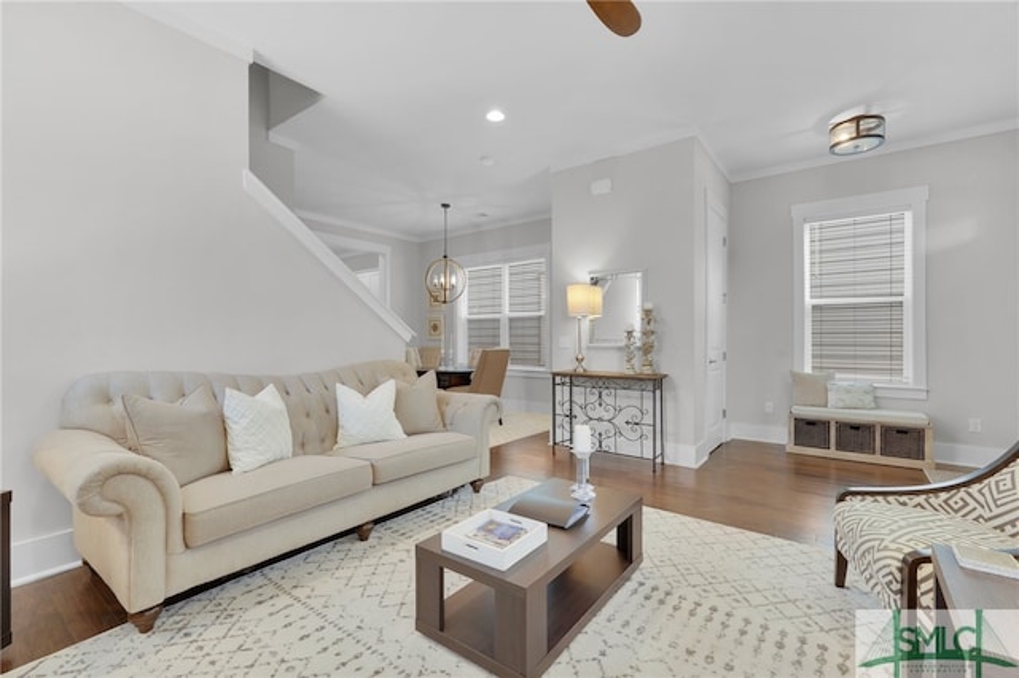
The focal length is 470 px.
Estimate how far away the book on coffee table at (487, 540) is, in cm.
165.9
